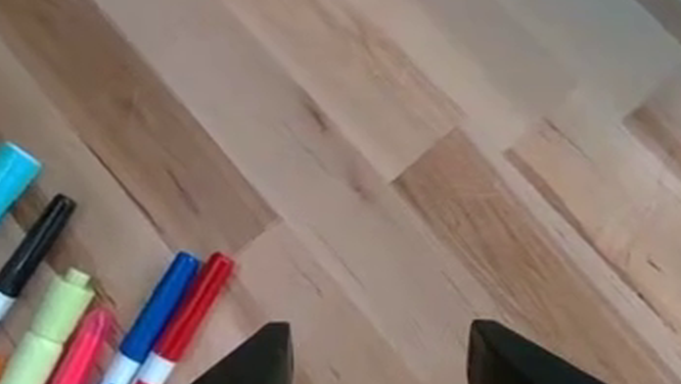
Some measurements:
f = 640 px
<question>How far is the spot at (572, 314) from where the picture was taken?</question>
<answer>about 258 mm</answer>
<question>Camera distance of the spot at (20, 189)?</question>
<answer>about 268 mm</answer>
<question>More than 150 mm between the camera and the spot at (243, 18)? Return a boolean.</question>
<answer>true</answer>
<question>Find the distance between the spot at (22, 334) and the camera.</question>
<answer>about 262 mm</answer>
<question>Checking: how far is the spot at (245, 48) from my camera right now?</question>
<answer>about 291 mm</answer>
